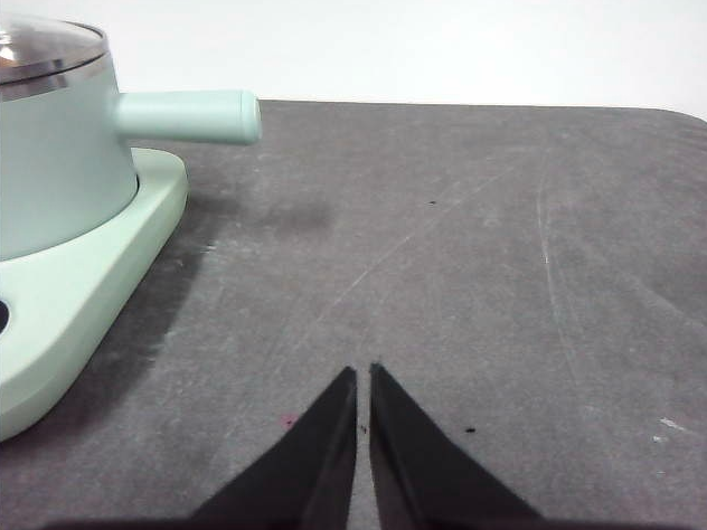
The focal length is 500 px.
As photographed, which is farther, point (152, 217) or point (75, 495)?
point (152, 217)

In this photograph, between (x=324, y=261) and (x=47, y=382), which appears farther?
(x=324, y=261)

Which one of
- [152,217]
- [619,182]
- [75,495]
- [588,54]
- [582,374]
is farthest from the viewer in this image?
[588,54]

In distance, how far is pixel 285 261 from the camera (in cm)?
36.7

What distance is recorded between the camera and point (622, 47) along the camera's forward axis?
2.100 feet

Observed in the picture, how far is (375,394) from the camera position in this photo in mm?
105

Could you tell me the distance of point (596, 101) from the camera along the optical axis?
26.66 inches

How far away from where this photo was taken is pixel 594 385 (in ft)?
0.896

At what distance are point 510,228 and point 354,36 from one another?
1.234 feet

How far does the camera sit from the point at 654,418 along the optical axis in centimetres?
25.5

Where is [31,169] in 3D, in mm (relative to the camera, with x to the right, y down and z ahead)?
(-161, -48, 256)

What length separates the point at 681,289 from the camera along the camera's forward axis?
0.345 meters

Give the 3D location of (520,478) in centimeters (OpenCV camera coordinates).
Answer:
(7.5, 9.6, 22.7)

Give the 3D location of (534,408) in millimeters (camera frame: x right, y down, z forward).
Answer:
(93, 74, 260)

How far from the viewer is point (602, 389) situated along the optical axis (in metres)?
0.270

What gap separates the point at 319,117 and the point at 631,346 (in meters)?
0.454

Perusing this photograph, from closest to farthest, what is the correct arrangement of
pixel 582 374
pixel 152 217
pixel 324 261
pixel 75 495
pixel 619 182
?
pixel 75 495
pixel 582 374
pixel 152 217
pixel 324 261
pixel 619 182

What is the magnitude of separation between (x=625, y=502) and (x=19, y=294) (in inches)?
11.52

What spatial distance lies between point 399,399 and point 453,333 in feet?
0.692

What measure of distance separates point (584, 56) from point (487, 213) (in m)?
0.362

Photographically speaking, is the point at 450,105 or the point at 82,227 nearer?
the point at 82,227

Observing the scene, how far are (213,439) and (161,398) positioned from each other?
0.040 metres

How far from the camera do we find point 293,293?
1.101 ft
